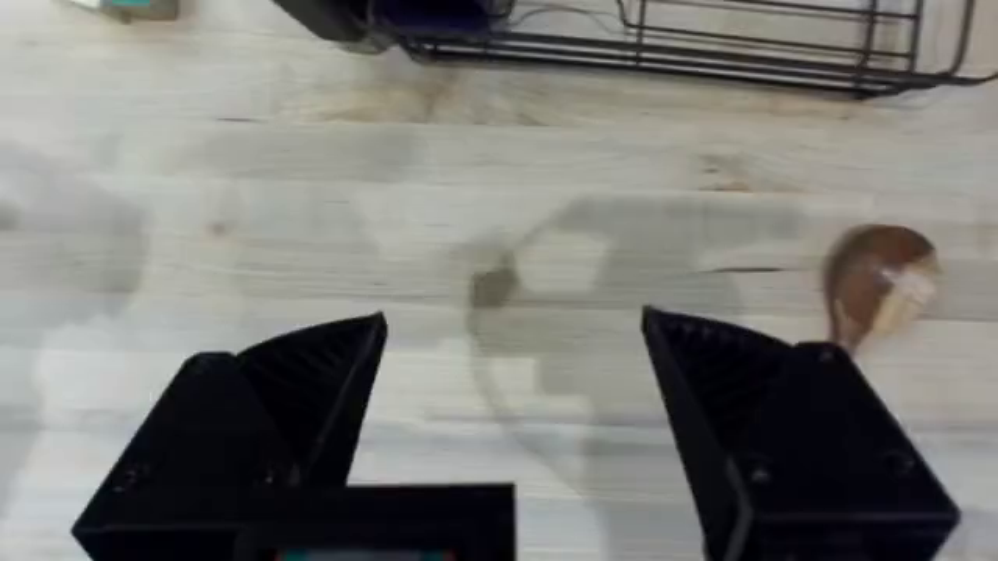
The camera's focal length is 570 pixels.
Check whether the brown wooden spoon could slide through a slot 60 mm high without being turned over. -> yes
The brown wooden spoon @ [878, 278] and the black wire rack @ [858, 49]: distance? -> Just about 170 mm.
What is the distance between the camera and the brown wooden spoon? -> 400 mm.
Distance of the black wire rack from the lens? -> Close to 418 mm.
